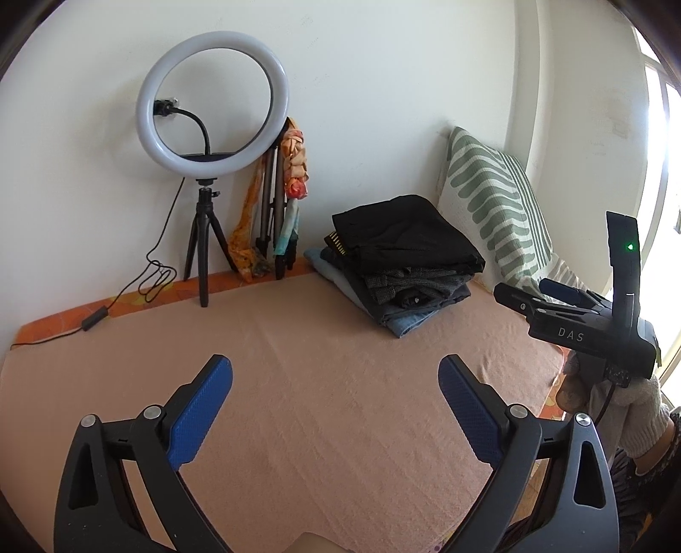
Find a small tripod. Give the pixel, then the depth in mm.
(204, 212), 391 mm
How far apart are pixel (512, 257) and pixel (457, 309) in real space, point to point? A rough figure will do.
263 mm
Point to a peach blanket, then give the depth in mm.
(319, 383), 324 mm
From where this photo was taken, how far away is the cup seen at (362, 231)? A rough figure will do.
not in the image
